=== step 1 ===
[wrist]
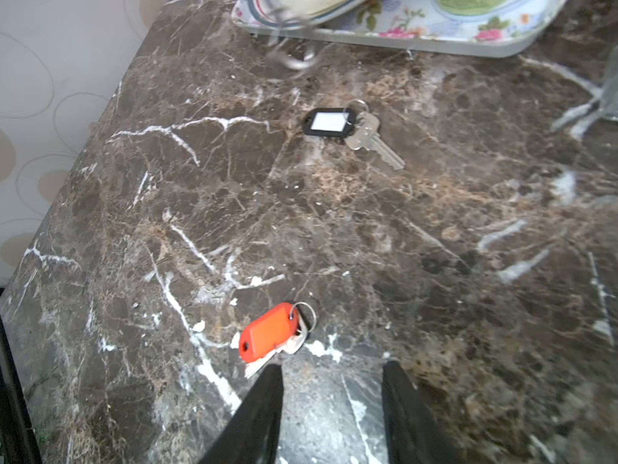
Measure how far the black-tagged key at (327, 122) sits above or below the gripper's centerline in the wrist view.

Up: 6.7 centimetres.

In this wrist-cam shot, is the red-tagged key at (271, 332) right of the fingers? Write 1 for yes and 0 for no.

0

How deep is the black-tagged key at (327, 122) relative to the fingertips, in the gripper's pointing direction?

14.6 centimetres.

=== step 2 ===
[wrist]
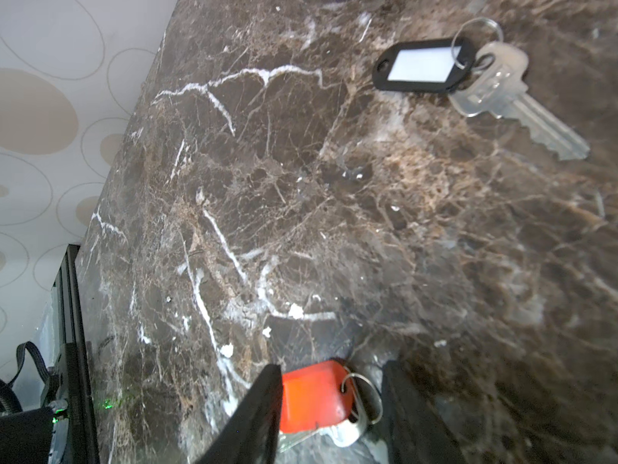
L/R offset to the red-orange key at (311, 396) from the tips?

Left: 0.7 centimetres.

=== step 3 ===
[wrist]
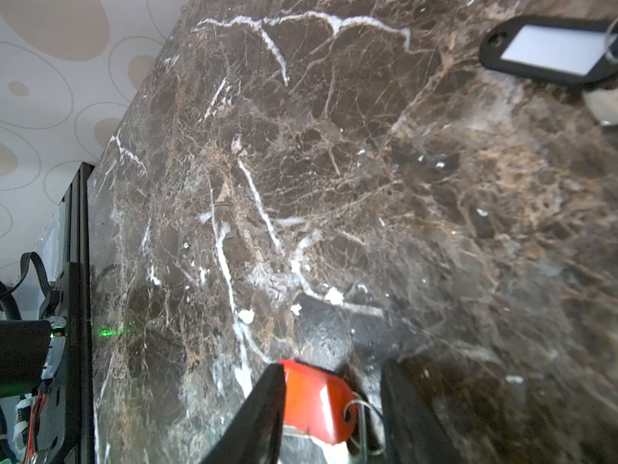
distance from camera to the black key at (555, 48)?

9.3 centimetres.

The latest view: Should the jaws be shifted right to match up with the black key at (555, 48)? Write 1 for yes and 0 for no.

1

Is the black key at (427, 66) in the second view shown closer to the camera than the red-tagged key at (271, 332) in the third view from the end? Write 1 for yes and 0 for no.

1

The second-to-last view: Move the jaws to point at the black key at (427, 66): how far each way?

Right: 4.3 centimetres and up: 9.6 centimetres.

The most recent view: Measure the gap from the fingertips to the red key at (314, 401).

1.5 centimetres.

